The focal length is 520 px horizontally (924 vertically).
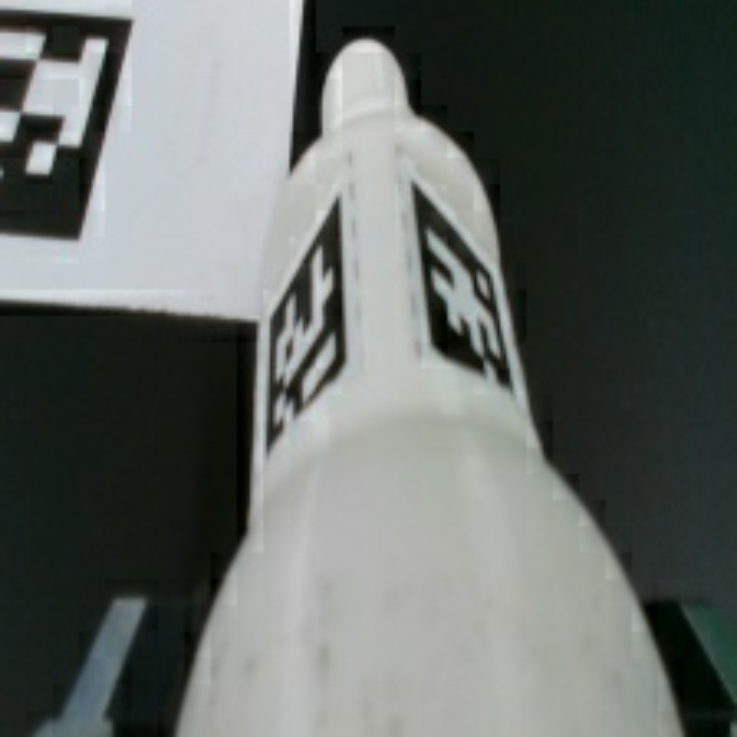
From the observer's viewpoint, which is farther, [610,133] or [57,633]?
[610,133]

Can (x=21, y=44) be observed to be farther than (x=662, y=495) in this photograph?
Yes

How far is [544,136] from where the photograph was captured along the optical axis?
0.156 meters

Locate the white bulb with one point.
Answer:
(396, 429)

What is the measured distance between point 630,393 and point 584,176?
41mm

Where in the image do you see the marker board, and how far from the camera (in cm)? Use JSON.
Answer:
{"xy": [149, 166], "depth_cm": 14.5}

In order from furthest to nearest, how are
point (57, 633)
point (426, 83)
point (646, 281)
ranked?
point (426, 83)
point (646, 281)
point (57, 633)

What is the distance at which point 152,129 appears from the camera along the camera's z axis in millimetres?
149

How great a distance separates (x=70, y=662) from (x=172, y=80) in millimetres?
96

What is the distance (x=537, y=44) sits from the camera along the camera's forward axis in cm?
16.9

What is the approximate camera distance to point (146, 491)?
0.116 m

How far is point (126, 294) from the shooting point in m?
0.131

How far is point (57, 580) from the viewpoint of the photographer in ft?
0.358

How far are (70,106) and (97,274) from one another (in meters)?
0.037

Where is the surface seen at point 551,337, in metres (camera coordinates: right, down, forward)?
(0.045, -0.004, 0.133)

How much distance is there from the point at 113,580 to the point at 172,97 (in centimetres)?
8.3

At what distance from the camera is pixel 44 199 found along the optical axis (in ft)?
0.457

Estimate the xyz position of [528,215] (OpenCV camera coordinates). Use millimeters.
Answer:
(43, -23, 146)

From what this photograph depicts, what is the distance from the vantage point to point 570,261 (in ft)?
0.464
